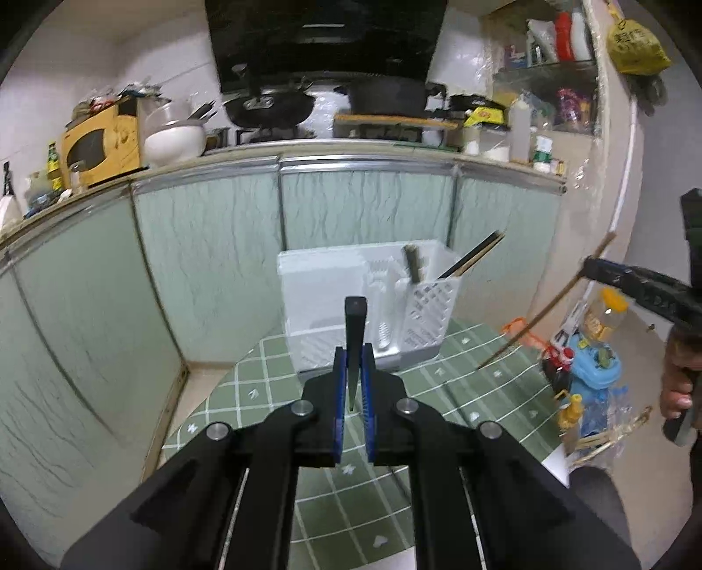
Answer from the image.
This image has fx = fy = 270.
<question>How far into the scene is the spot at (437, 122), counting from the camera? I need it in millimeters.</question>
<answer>Roughly 702 millimeters.</answer>
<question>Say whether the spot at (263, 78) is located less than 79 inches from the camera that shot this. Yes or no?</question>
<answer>yes</answer>
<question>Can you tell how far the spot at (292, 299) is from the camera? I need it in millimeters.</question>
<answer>About 328 millimeters.</answer>
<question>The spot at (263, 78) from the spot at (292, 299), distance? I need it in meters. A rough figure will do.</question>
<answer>Approximately 1.09 meters.</answer>
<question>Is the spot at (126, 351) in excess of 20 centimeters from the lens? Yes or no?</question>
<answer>yes</answer>
